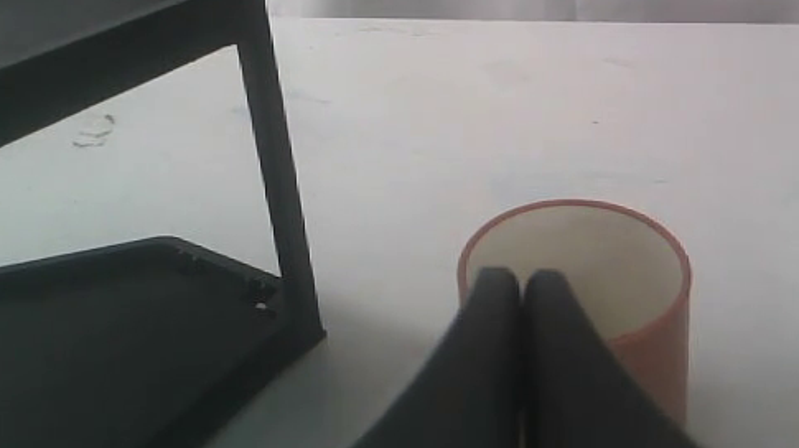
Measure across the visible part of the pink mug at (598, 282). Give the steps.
Actual span ≈ 8.6 cm
Edges: (492, 220), (688, 335)
Span in the image = √((688 − 492)² + (335 − 220)²) = 227 px
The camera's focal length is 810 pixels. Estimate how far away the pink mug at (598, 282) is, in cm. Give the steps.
Depth = focal length × actual span / span in the image = 810 × 8.6 / 227 = 30.7 cm
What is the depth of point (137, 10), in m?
0.276
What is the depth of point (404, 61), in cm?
72.5
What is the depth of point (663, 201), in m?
0.512
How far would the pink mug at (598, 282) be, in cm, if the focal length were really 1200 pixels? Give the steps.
Depth = focal length × actual span / span in the image = 1200 × 8.6 / 227 = 45.5 cm
